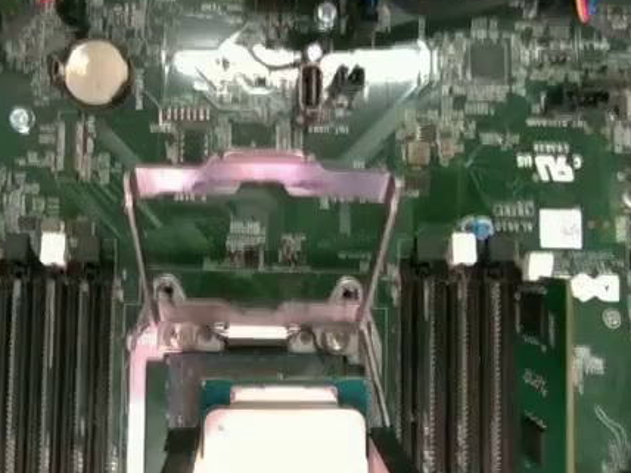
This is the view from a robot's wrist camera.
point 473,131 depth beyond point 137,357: 38 mm
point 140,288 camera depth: 183 mm
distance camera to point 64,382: 179 mm
